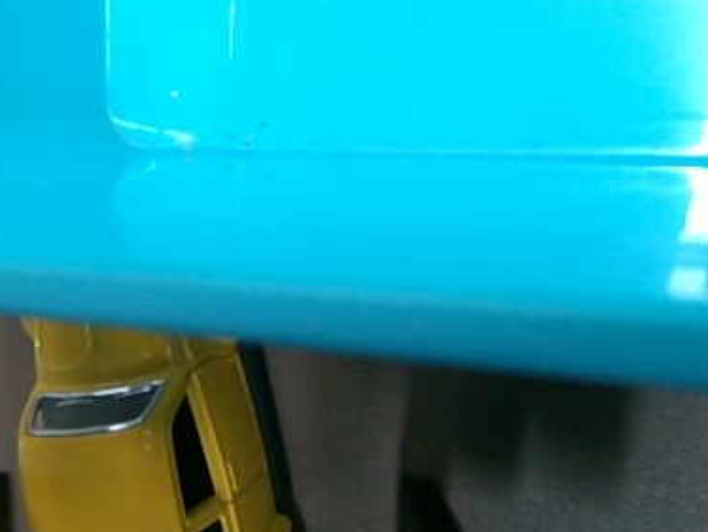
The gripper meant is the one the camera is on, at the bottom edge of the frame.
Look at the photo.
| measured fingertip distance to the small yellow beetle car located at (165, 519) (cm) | 3.4 |
